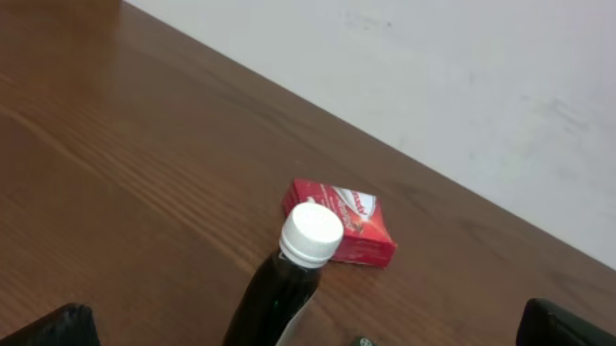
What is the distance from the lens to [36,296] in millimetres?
256

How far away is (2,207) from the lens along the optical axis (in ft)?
0.976

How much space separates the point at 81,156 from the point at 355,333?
0.265 meters

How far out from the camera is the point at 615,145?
53.5 cm

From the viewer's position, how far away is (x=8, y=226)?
28.6cm

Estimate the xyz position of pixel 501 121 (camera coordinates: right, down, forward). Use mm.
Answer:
(248, -67, 573)

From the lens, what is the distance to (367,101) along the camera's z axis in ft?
2.064

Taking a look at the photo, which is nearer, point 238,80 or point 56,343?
point 56,343

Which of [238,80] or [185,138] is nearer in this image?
[185,138]

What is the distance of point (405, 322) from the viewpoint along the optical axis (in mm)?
360

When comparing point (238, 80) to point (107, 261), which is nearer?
point (107, 261)

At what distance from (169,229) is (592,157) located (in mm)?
506

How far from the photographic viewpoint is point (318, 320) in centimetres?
32.5

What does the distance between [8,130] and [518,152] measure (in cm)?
56.5

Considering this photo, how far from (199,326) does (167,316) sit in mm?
21

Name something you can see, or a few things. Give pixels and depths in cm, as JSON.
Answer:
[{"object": "dark bottle", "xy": [282, 297], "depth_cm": 23.3}, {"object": "red box", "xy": [367, 238], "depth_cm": 37.2}]

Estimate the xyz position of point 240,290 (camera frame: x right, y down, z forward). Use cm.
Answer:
(-4.9, 8.4, 31.9)

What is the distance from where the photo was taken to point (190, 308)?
29.1cm
